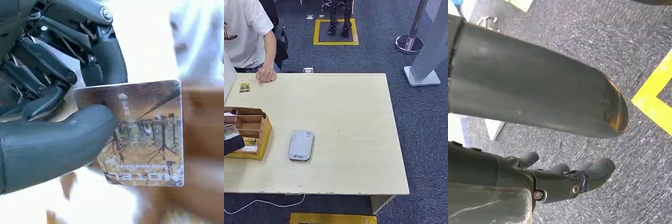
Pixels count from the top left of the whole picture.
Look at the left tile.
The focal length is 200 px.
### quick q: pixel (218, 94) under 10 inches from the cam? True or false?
True.

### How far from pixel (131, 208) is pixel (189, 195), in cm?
Approx. 5.5 centimeters.

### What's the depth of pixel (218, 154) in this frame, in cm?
Approx. 18.7 centimeters.

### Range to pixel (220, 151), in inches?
Approx. 7.2 inches.

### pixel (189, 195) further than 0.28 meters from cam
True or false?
False.

